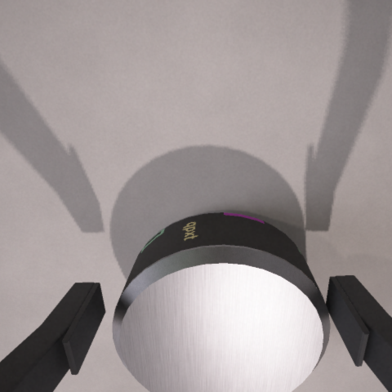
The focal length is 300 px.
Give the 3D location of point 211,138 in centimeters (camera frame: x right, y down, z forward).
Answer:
(0.6, -2.3, 11.7)

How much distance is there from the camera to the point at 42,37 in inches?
4.22

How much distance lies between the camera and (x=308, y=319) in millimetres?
105

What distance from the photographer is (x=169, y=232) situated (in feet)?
0.392

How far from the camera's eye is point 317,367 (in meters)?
0.163

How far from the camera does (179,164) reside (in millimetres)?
122

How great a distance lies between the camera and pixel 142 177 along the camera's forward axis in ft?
0.410

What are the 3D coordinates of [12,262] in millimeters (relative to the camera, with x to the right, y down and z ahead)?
(-86, 31, 146)

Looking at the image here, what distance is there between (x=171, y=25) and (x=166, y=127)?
35 millimetres

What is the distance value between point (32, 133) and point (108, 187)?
3.5 cm

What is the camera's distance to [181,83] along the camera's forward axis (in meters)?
0.110

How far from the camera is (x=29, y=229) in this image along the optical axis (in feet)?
0.452

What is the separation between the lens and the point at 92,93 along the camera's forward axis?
11.3cm

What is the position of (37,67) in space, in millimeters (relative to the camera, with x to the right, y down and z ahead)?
(-57, -46, 111)
